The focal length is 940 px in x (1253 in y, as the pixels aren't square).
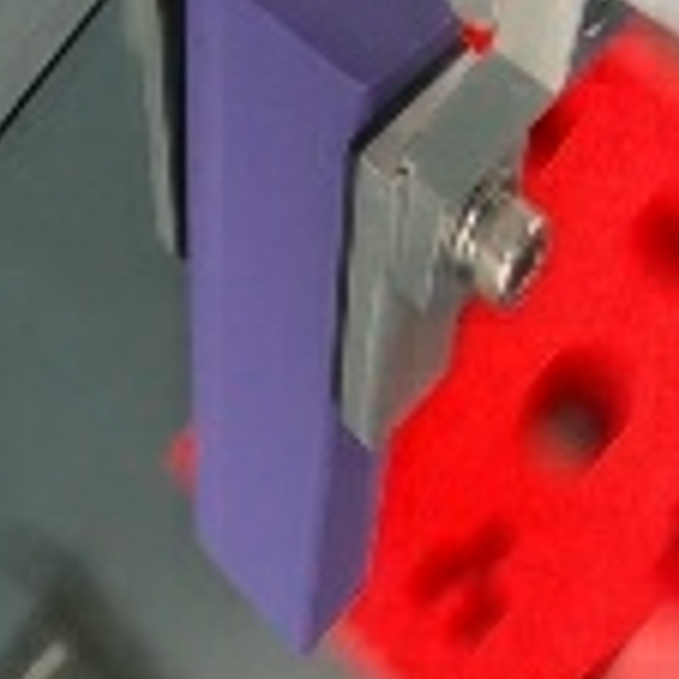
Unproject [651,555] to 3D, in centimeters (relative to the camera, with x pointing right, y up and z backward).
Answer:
(12.0, -6.3, -36.7)

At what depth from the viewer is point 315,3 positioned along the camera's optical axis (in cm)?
12.6

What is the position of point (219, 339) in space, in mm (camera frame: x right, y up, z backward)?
(-20, 0, -155)

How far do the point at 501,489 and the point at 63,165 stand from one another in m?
0.274

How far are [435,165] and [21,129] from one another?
1.482 ft

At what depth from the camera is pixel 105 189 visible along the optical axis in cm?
49.9

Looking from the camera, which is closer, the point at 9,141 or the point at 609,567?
the point at 609,567

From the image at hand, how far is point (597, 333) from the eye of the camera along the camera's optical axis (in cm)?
39.4

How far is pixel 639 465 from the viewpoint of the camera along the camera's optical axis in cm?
37.7

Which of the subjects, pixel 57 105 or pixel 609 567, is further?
pixel 57 105

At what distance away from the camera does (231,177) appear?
0.138 metres

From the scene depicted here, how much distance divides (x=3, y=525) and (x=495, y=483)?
0.797ft

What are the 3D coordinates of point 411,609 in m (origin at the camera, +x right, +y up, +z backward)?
(0.029, -0.081, -0.371)

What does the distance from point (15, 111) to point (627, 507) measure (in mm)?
357

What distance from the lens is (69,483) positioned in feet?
1.493

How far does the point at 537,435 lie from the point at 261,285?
270mm

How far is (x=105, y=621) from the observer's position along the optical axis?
1.422 feet

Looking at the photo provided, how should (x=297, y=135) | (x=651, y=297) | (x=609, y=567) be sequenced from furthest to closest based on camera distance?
(x=651, y=297) → (x=609, y=567) → (x=297, y=135)

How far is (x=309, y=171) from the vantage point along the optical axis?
127mm

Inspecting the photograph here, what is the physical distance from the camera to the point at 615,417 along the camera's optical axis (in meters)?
0.395

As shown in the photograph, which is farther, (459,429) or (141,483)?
(141,483)

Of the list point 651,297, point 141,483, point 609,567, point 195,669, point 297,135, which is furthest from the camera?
point 141,483

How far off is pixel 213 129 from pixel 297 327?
0.025m
